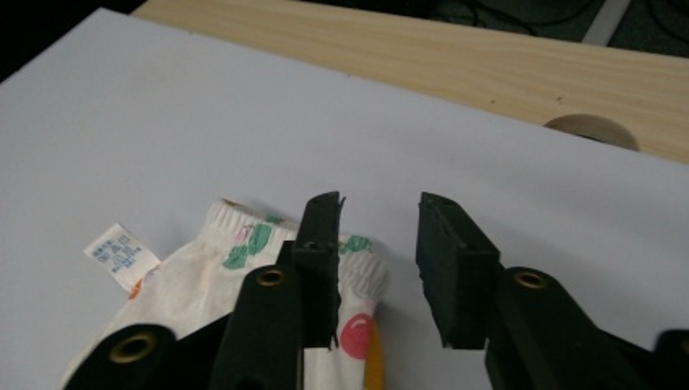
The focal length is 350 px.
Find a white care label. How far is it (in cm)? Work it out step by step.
Pixel: (117, 251)
Endpoints: (101, 236), (144, 276)
Span in pixels = √((144 − 101)² + (276 − 236)²) = 59 px
Real span ≈ 2.8 cm
Depth = focal length × real span ÷ span in pixels = 350 × 2.8 ÷ 59 = 16.6 cm
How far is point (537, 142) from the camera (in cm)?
17.8
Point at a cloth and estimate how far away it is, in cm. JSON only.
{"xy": [186, 294], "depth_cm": 15.9}
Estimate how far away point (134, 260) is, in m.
0.175
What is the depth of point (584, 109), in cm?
20.8
